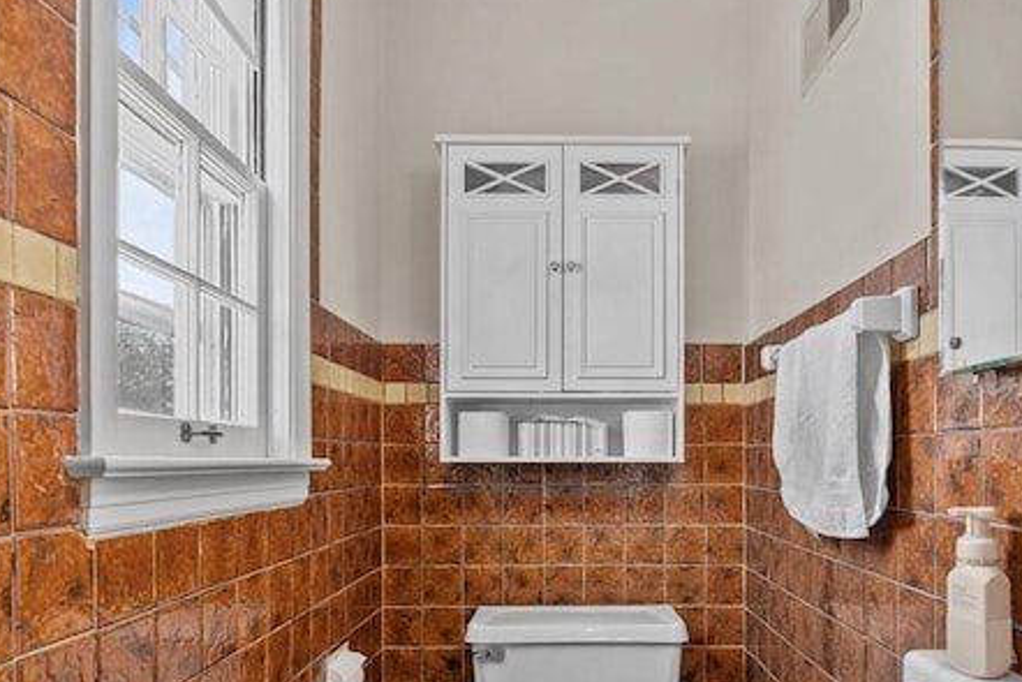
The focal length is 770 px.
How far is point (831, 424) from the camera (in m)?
1.291
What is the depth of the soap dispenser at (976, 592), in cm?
92.4
